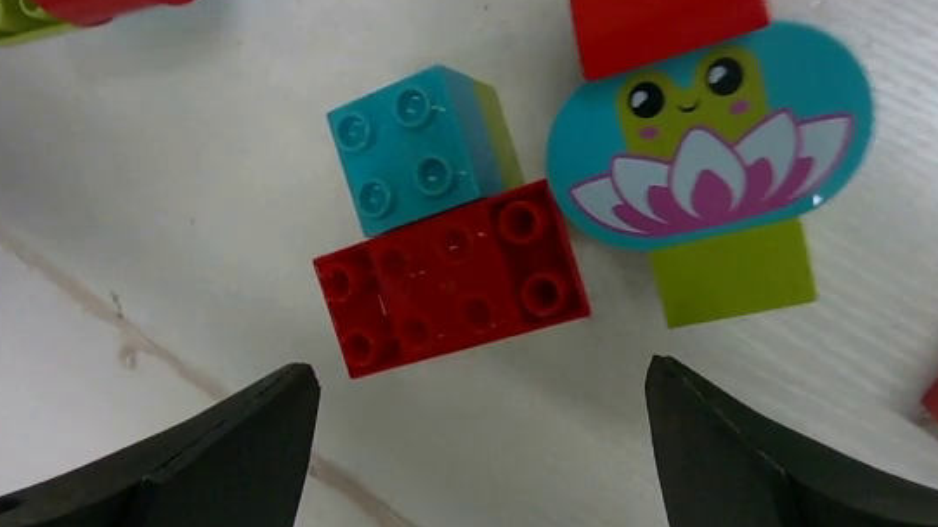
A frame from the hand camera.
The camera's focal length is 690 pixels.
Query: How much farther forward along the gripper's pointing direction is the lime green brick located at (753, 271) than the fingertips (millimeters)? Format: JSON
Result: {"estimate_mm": 12}
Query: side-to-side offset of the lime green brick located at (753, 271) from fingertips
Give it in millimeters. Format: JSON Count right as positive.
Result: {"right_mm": 57}
